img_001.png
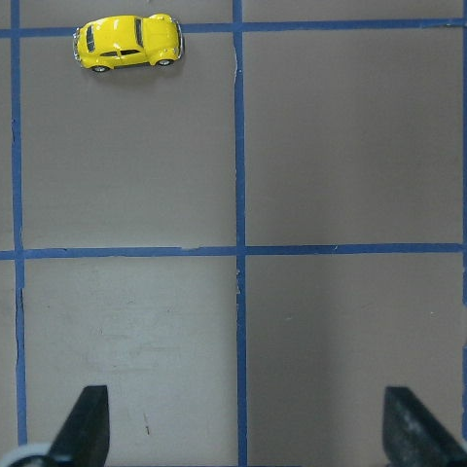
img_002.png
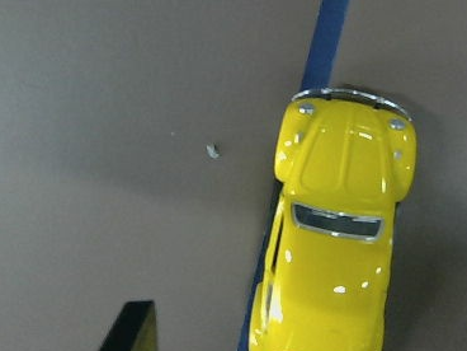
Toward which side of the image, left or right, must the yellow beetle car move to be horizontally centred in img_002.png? left
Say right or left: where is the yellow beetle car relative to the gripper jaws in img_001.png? left
